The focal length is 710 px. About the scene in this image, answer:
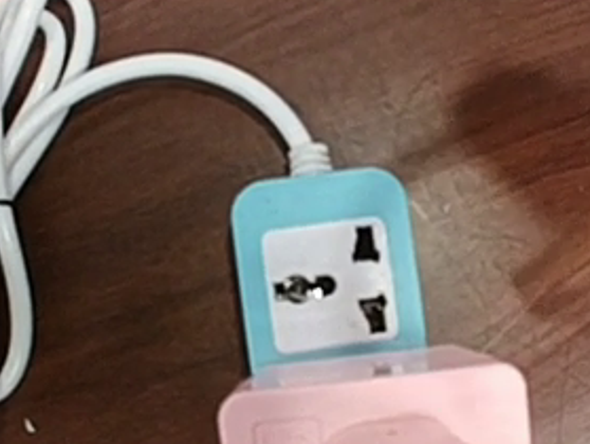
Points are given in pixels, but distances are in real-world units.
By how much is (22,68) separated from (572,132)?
19.0 cm

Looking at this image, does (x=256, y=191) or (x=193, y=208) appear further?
(x=193, y=208)

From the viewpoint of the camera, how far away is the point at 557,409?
21.6cm

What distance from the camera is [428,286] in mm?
223

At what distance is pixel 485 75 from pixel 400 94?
30 mm

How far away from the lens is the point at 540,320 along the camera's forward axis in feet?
0.72

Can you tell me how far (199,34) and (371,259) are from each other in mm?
101

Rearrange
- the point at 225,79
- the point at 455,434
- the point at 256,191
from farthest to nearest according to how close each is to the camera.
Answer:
the point at 225,79, the point at 256,191, the point at 455,434

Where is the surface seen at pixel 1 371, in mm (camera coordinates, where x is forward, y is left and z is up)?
(220, 98, -47)

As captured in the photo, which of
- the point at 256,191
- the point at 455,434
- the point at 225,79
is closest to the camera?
the point at 455,434

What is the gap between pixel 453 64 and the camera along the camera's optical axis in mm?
234

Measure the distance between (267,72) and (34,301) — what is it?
4.22 inches

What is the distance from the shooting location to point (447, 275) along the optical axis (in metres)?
0.22

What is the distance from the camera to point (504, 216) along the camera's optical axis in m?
0.23

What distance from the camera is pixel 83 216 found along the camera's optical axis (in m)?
0.23

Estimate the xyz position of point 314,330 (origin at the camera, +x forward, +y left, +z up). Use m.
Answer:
(0.191, -0.005, -0.029)

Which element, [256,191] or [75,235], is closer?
[256,191]

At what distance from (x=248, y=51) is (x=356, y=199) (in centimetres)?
7.2

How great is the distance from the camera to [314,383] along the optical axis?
13.1 cm

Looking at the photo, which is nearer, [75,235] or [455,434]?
[455,434]

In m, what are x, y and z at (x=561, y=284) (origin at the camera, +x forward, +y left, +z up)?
(0.222, -0.087, -0.019)

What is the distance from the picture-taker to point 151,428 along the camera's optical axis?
21.7 centimetres

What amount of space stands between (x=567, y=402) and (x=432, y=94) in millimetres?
111
